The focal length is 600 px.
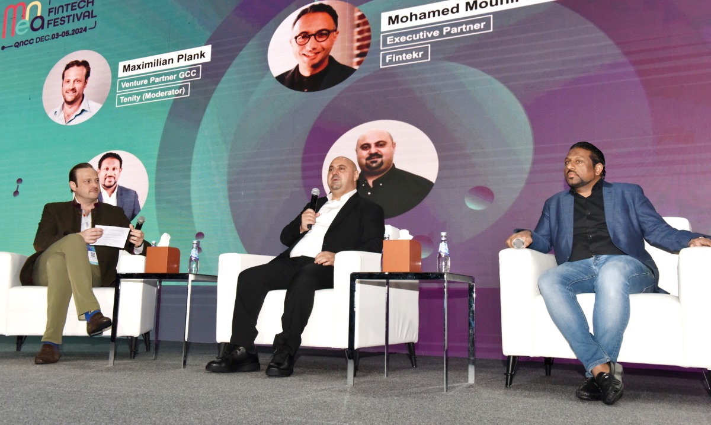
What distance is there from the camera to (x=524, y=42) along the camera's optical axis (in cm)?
379

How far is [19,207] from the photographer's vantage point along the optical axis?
5426mm

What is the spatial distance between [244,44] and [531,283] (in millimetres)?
3195

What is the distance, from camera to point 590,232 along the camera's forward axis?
2.75 meters

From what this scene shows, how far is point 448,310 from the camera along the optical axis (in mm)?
3799

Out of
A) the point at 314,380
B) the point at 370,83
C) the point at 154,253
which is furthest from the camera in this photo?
the point at 370,83

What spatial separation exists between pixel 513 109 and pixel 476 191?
1.85ft

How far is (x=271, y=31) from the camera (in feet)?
15.3

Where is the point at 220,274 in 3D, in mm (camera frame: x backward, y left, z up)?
(-3123, 709, -323)

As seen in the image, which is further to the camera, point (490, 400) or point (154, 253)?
point (154, 253)

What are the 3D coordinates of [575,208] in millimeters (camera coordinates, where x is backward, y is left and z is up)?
(-2830, -1042, 20)

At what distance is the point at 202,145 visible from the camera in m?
4.75

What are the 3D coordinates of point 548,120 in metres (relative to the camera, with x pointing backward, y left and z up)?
(-3.66, -1.18, 0.57)

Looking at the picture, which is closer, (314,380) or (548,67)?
(314,380)

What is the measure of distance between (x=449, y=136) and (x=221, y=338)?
6.37 feet

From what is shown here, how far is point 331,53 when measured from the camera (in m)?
4.39

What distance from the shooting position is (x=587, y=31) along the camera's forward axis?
3629 mm

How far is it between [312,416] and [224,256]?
1.50 metres

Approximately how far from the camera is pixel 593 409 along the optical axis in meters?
2.01

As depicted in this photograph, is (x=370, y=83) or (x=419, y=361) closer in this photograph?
(x=419, y=361)

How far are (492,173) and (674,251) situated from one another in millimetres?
1365

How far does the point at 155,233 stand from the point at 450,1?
2877 millimetres

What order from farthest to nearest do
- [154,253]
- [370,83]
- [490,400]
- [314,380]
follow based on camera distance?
[370,83], [154,253], [314,380], [490,400]
